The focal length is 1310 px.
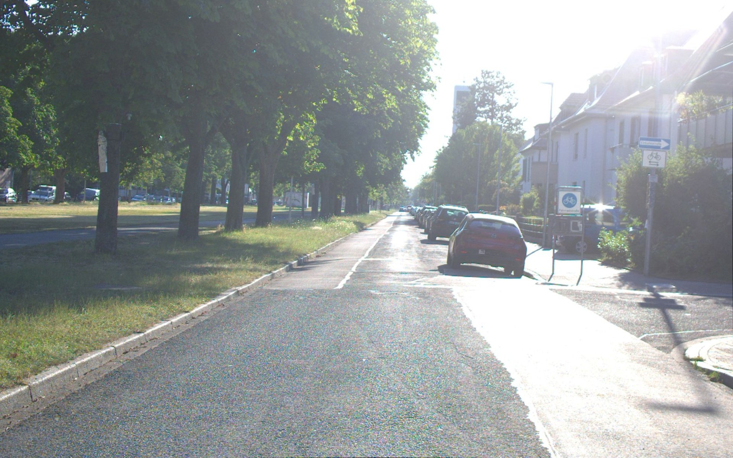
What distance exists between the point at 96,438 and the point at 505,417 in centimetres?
311

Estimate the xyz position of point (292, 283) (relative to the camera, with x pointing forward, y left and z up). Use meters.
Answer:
(26.00, 1.42, -1.17)

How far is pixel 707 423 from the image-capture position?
10.3 meters

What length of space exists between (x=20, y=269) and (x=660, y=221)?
895 inches

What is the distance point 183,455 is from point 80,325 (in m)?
6.26

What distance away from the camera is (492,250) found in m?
31.6

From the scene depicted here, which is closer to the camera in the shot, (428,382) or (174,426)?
(174,426)

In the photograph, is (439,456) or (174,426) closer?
(439,456)

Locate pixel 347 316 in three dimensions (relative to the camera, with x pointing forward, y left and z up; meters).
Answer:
(18.13, 0.23, -1.27)

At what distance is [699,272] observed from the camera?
103ft

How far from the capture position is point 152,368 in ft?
40.9

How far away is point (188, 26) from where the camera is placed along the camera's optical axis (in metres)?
24.3

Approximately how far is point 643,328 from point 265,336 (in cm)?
600

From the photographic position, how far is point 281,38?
30.5 metres

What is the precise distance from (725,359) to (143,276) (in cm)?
1137

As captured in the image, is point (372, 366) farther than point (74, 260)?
No

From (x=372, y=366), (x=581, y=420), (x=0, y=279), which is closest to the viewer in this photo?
(x=581, y=420)

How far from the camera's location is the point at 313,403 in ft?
34.2

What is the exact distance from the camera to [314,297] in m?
22.2

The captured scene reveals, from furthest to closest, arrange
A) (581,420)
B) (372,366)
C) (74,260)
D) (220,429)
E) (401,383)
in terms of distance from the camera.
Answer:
(74,260) > (372,366) > (401,383) > (581,420) > (220,429)

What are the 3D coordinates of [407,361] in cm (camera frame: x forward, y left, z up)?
(1309, -43, -136)

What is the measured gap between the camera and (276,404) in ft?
33.9

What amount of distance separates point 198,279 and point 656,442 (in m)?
14.4
